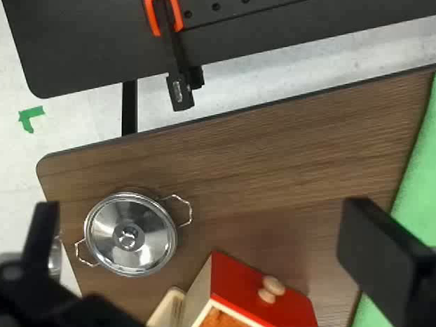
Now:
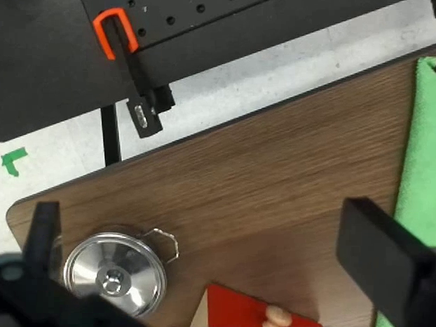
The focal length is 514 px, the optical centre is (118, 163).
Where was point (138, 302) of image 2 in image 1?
[148, 258]
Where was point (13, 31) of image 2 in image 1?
out of view
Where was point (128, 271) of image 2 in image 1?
[143, 229]
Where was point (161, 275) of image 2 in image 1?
[173, 236]
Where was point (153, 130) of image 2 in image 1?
[186, 105]
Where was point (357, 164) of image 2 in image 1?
[365, 159]
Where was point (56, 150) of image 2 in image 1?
[73, 112]
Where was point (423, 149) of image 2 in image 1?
[427, 153]
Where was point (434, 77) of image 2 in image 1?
out of view
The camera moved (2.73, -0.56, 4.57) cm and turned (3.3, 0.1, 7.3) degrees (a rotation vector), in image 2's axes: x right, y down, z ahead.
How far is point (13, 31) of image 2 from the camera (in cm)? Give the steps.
In image 1: out of view, so can't triangulate
Estimated depth ≈ 47.6 cm
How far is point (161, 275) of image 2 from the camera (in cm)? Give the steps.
In image 1: (173, 236)
Lens distortion: small
Corrected for the turn = (173, 236) rotated by (-3.3, -0.1, -7.3) degrees = (183, 259)
Shift in x = 183 − 161 = 22 px
Pixels from centre = 183 − 118 = 65 px
Depth = (focal length × move right − pixels from centre × move ahead) ÷ shift = (514 × 2.73 − 65 × 4.57) ÷ 22 = (1403.22 − 297.05) ÷ 22 = 1106.17 ÷ 22 = 50.3 cm
